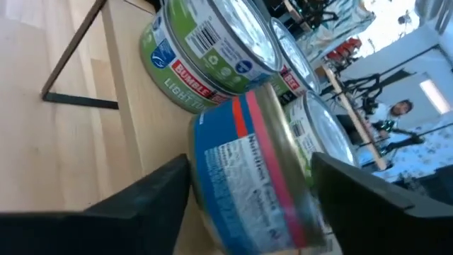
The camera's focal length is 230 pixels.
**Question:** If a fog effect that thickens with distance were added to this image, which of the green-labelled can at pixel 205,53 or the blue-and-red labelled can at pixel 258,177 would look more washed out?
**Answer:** the green-labelled can

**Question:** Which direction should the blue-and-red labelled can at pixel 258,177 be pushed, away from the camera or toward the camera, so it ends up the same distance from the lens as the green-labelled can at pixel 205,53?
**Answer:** away from the camera

